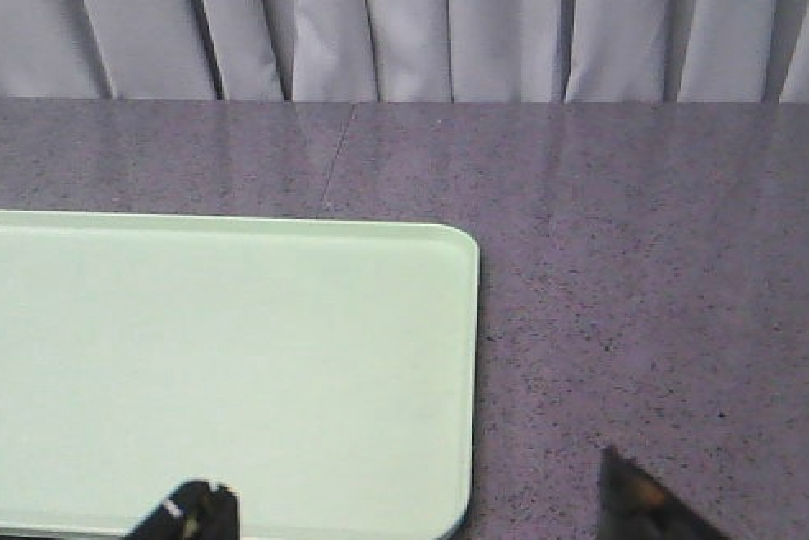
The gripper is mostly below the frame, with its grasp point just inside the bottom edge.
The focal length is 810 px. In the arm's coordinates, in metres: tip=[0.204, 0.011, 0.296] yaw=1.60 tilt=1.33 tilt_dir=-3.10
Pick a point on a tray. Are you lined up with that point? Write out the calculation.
Tray: pixel (78, 363)
Where the gripper would land if it went straight down: below the picture
Error right in the picture ≈ -0.190 m
Error up in the picture ≈ 0.271 m
Picture right, in the arm's axes = (cos(yaw), sin(yaw)) = (cos(1.60), sin(1.60)) = (-0.029, 1.000)
Picture up, in the arm's axes = (-sin(yaw), cos(yaw)) = (-1.000, -0.029)
Move = error right × picture right + error up × picture up = -0.190 × (-0.029, 1.000) + 0.271 × (-1.000, -0.029) = (-0.265, -0.198) m
New position = tip + move = (0.204, 0.011) + (-0.265, -0.198) = (-0.061, -0.187) m
Distance to move = √((-0.265)² + (-0.198)²) = 0.331 m
Lined up (within 0.02 m)? 0.331 ≥ 0.02, so no
